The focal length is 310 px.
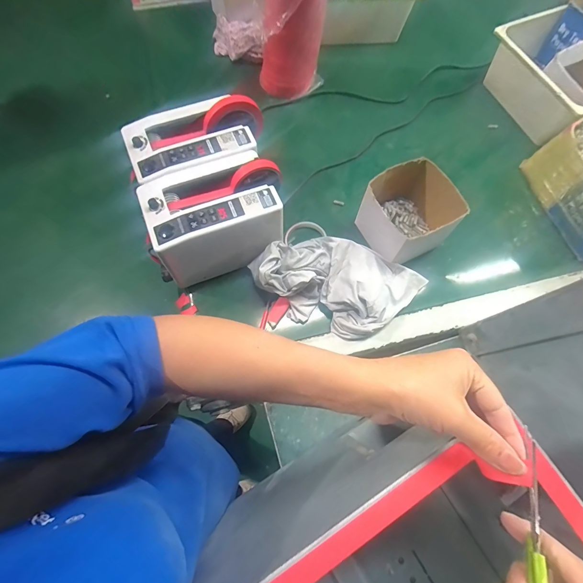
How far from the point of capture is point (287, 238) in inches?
24.77

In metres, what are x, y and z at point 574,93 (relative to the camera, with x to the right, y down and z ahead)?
(0.568, -0.398, 0.632)

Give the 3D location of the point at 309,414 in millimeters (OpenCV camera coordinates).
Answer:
(30, 206, 527)

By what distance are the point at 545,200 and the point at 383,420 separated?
0.701 meters

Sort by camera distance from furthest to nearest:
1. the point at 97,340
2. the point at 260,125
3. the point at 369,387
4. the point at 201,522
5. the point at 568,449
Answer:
1. the point at 260,125
2. the point at 568,449
3. the point at 201,522
4. the point at 97,340
5. the point at 369,387

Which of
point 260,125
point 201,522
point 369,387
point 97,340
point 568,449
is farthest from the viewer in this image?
point 260,125

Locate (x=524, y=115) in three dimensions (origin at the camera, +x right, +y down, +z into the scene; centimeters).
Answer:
(52.6, -39.8, 71.1)

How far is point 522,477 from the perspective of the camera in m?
0.197

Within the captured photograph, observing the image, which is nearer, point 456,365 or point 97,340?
point 456,365

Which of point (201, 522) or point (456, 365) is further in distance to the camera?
point (201, 522)

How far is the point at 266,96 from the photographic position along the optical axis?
0.774 m

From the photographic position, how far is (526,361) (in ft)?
1.461

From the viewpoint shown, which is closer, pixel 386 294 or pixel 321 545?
pixel 321 545

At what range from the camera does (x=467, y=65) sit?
79.7cm

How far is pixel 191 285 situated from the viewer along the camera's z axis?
590 mm

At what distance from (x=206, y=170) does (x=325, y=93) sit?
17.62 inches

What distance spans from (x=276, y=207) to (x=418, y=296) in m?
0.309

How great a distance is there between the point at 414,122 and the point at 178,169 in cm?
57.8

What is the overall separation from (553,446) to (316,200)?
1.831ft

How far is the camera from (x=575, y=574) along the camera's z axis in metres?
0.185

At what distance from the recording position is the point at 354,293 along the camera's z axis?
1.728ft

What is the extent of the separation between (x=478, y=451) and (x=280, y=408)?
36.8 centimetres

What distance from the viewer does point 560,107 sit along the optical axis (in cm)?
65.1
